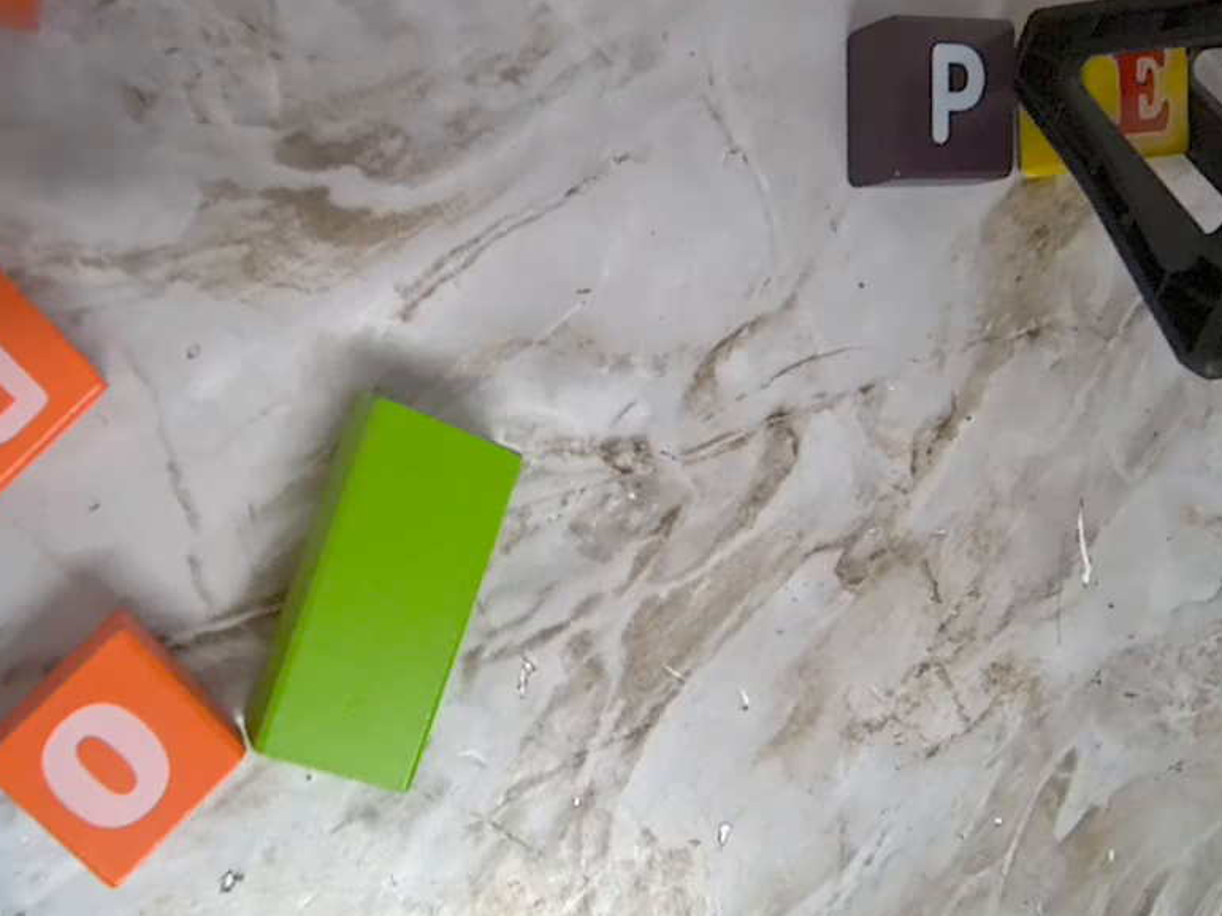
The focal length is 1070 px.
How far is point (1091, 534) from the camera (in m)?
0.256
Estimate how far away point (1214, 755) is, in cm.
27.9
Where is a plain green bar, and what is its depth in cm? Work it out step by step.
Location: (419, 484)
Edge pixels: (302, 569), (466, 626)
Apparent size = sqrt((466 - 302)^2 + (626 - 569)^2) = 174 px
Physical size: about 3.0 cm
Depth = focal length * physical size / apparent size = 1070 * 3.0 / 174 = 18.4 cm
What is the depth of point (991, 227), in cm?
23.7
